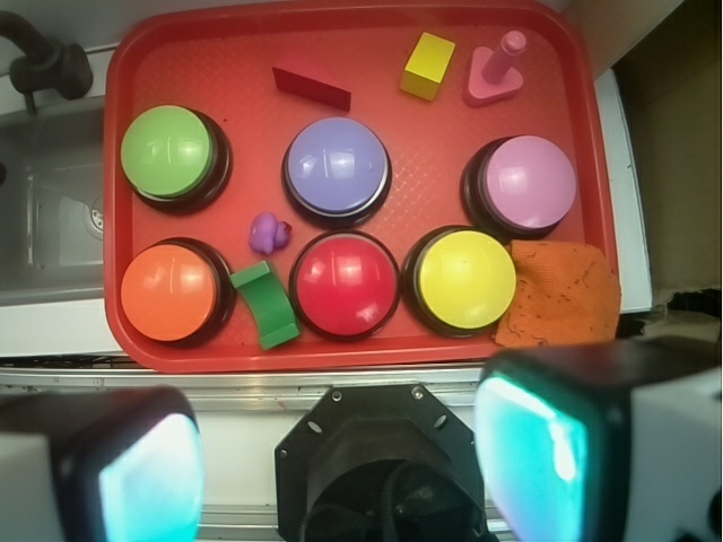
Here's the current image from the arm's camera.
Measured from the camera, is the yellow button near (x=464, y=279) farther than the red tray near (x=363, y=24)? no
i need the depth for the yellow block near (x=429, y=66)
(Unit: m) 0.287 m
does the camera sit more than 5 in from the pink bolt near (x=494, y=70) yes
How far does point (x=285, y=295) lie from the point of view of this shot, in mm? 287 mm
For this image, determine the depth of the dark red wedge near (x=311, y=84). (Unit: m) 0.286 m
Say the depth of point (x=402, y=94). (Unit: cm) 30.9 cm
